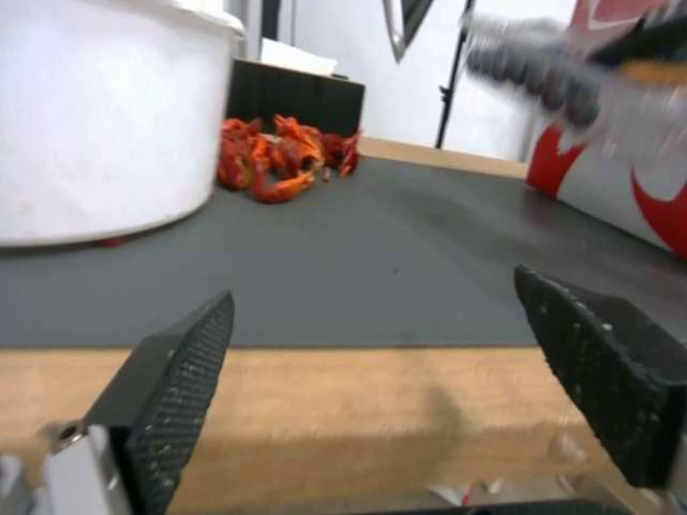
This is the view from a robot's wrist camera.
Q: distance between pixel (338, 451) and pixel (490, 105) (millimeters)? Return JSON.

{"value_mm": 3258}

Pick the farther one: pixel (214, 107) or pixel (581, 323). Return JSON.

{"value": "pixel (214, 107)"}

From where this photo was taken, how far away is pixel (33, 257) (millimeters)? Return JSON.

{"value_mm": 153}

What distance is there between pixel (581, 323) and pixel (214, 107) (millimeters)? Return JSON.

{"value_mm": 197}

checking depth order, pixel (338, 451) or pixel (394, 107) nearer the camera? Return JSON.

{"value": "pixel (338, 451)"}

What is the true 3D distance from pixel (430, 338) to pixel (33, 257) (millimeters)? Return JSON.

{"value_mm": 181}

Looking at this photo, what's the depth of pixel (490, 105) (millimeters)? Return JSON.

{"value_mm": 2939}

